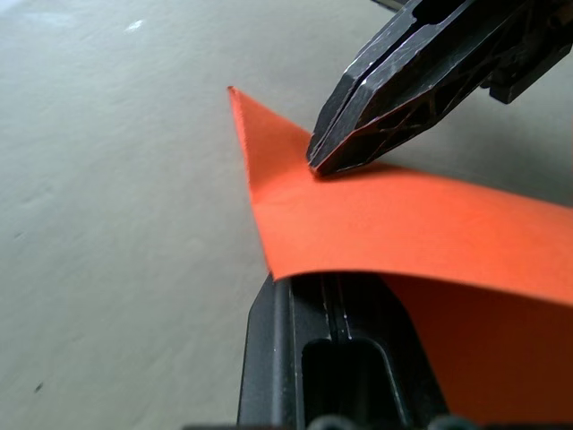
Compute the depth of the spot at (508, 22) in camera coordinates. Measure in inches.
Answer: ~3.6 in
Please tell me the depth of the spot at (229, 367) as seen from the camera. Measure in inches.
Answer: ~3.3 in
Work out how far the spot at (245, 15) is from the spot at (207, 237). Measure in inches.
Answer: ~4.9 in
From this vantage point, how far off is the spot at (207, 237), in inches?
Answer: ~4.1 in
